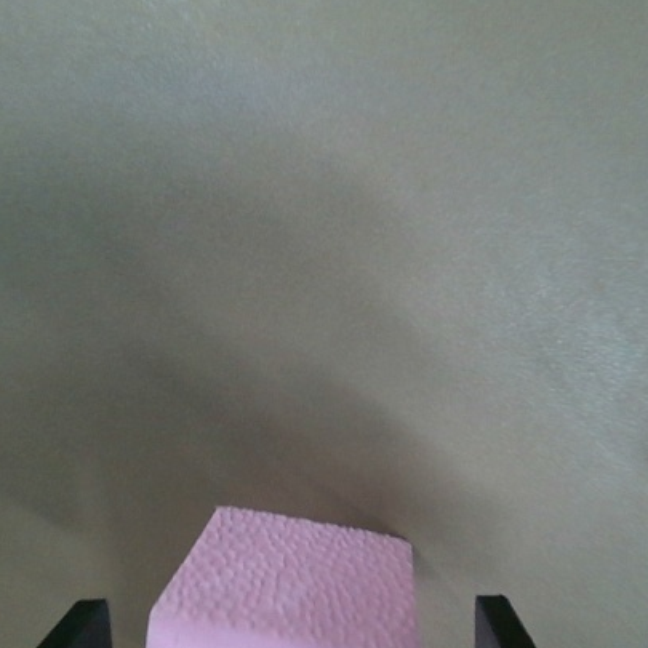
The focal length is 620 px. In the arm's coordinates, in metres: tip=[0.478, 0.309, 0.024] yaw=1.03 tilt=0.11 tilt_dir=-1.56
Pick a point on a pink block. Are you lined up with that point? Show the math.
Pink block: pixel (301, 608)
Going straight down, the gripper lands at: (294, 605)
Offset right in the picture ≈ 0.005 m
Offset up in the picture ≈ 0.013 m
Picture right, in the arm's axes = (cos(yaw), sin(yaw)) = (cos(1.03), sin(1.03)) = (0.515, 0.857)
Picture up, in the arm's axes = (-sin(yaw), cos(yaw)) = (-0.857, 0.515)
Move = offset right × picture right + offset up × picture up = 0.005 × (0.515, 0.857) + 0.013 × (-0.857, 0.515) = (-0.009, 0.011) m
New position = tip + move = (0.478, 0.309) + (-0.009, 0.011) = (0.469, 0.320) m
Distance to move = √((-0.009)² + 0.011²) = 0.014 m
Lined up (within 0.02 m)? 0.014 < 0.02, so yes
